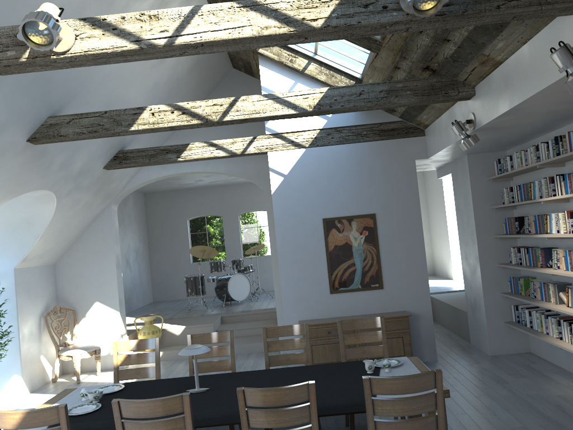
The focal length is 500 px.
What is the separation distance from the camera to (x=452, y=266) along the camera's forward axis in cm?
1158

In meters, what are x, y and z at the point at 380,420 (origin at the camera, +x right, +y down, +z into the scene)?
(0.55, 1.22, 2.94)

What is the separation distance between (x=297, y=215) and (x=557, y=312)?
3.34 metres

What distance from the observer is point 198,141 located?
8.28 meters

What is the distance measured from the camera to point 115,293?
323 inches

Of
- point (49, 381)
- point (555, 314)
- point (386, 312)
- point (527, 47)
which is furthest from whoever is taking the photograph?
point (49, 381)

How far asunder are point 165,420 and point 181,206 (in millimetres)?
10822

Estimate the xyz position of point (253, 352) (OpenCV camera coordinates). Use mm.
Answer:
(-561, 2313, 8356)

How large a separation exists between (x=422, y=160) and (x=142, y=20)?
489cm

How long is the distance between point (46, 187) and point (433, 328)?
5357 millimetres

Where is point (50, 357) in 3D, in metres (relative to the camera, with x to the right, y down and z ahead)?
(-3.72, 2.24, 7.80)

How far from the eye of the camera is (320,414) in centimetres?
331

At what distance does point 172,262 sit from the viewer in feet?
43.9

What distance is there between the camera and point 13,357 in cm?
702

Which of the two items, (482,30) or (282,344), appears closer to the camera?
(482,30)

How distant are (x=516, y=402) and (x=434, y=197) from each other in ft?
26.2

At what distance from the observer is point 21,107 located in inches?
181

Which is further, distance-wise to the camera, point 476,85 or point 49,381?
point 49,381

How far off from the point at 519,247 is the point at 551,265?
0.77 metres

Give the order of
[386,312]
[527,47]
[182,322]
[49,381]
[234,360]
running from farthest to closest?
[182,322], [49,381], [386,312], [234,360], [527,47]

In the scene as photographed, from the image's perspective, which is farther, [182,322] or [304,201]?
[182,322]

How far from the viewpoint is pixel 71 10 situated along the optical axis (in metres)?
4.20

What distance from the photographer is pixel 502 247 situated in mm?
6819
